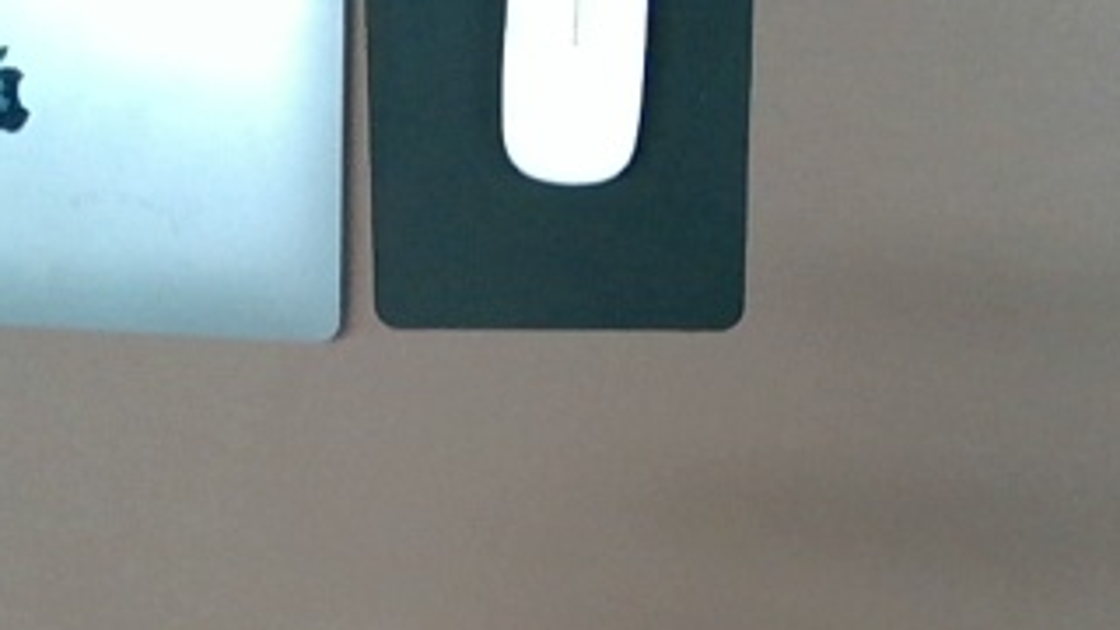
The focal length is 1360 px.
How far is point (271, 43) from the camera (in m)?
0.570
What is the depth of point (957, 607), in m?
0.632
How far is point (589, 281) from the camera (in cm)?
60.0
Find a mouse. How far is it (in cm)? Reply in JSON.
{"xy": [572, 64], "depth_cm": 57.3}
